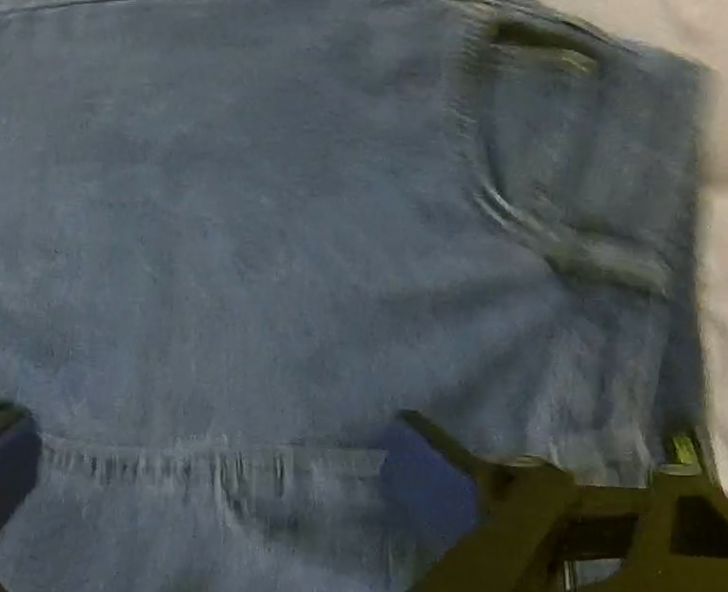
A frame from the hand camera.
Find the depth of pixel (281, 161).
approx. 295 mm
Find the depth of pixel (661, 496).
approx. 86 mm
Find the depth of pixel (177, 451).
approx. 251 mm
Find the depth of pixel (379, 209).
approx. 287 mm
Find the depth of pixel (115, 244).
approx. 285 mm
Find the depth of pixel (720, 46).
approx. 328 mm
